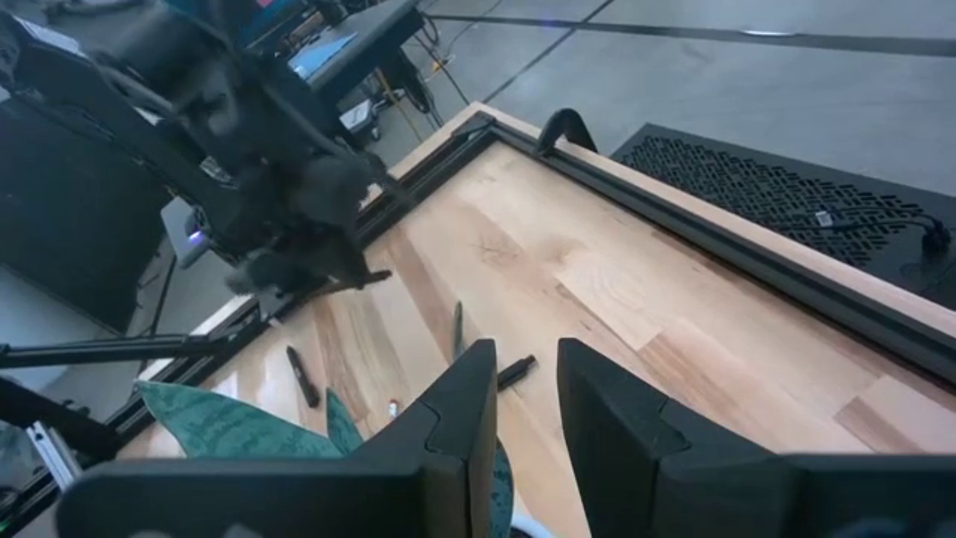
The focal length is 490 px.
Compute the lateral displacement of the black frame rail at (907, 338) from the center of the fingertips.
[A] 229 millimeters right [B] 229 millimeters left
A
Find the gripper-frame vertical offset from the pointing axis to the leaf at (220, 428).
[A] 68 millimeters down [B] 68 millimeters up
A
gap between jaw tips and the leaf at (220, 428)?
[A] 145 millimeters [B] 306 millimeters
A
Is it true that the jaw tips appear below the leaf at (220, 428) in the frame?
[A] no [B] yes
A
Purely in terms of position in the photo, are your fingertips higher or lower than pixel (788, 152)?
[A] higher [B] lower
B
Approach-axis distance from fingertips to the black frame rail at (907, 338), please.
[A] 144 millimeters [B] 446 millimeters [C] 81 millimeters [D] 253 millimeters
A
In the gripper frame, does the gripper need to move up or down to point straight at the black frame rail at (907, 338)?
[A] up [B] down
B
